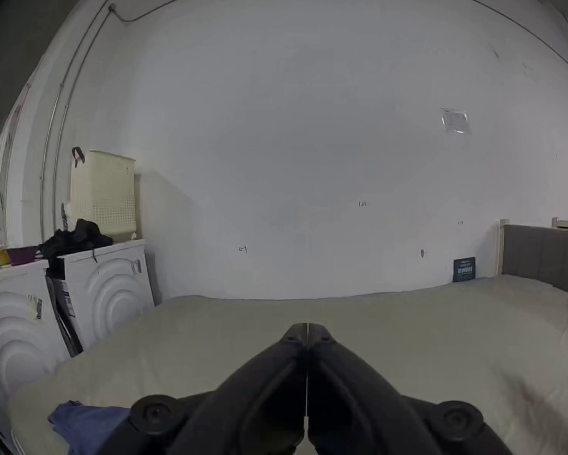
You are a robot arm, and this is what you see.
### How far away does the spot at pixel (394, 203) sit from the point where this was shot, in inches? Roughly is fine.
Depth: 41 in.

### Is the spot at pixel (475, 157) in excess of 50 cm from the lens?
yes

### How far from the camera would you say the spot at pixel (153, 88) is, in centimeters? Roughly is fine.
Depth: 121 cm.

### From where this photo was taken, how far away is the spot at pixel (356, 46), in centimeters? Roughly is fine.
It's roughly 101 cm from the lens.

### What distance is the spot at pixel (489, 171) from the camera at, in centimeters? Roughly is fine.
Its depth is about 94 cm.

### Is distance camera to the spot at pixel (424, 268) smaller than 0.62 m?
no

